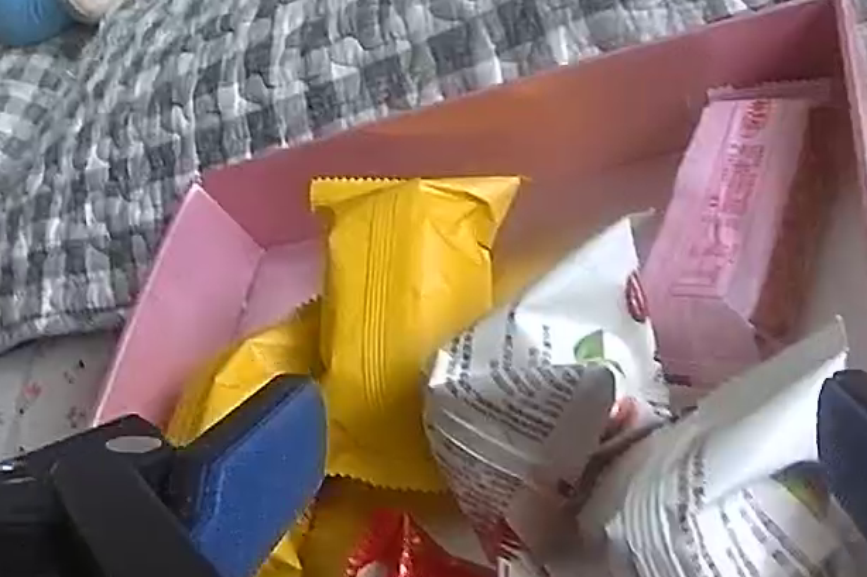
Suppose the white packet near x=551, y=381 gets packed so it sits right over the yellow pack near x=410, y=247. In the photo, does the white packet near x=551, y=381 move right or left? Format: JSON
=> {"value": "left"}
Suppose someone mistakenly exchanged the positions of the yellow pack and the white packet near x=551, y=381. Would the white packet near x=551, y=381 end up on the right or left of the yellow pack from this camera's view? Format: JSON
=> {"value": "left"}
